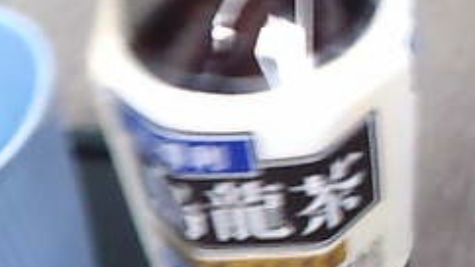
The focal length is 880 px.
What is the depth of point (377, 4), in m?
0.15
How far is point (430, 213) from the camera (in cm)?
32.3
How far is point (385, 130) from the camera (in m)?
0.16
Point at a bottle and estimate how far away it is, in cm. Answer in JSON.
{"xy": [252, 44], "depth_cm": 15.0}
